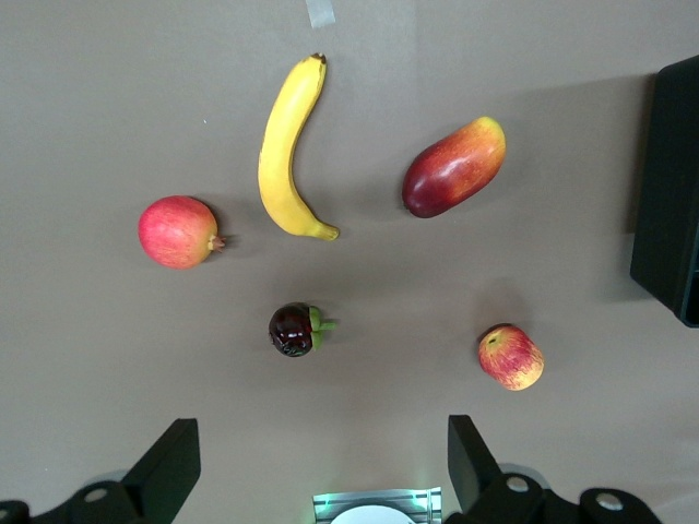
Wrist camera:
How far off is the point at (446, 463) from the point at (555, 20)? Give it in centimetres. 57 cm
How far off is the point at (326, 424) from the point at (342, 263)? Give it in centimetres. 24 cm
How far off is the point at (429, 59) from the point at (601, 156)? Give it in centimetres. 22 cm
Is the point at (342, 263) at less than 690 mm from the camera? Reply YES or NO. YES
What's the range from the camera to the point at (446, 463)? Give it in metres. 0.62 m
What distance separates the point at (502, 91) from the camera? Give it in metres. 0.43 m
